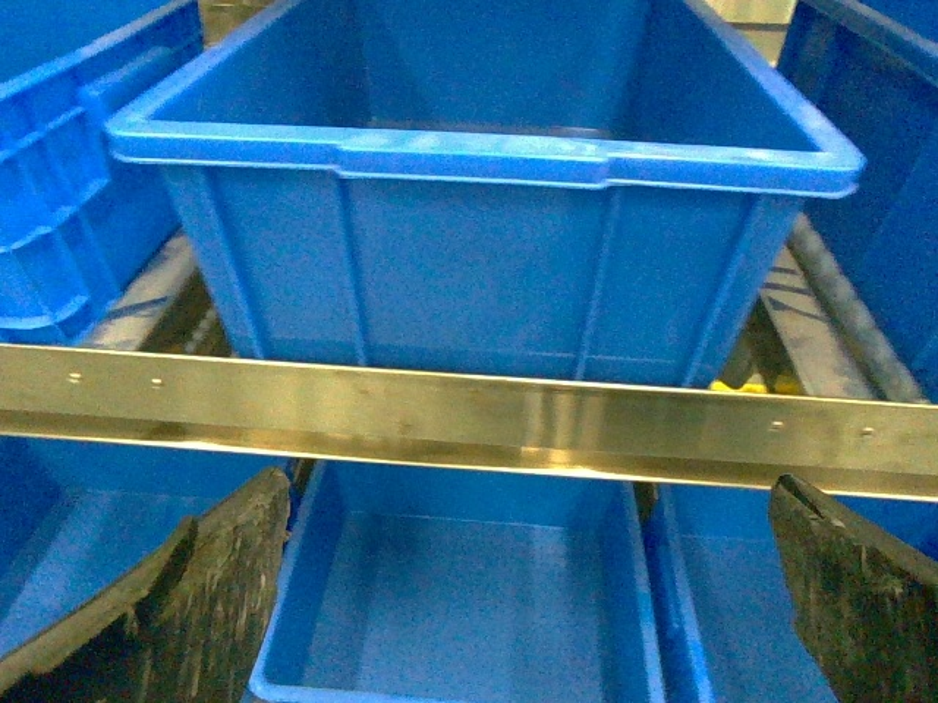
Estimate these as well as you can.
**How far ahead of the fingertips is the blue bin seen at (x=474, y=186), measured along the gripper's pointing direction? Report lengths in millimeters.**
201 millimeters

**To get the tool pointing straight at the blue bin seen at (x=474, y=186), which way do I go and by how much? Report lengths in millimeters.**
6 millimeters to the left / 3 millimeters up

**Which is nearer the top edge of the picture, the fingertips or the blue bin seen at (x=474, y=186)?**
the blue bin seen at (x=474, y=186)

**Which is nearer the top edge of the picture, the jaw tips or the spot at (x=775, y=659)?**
the jaw tips

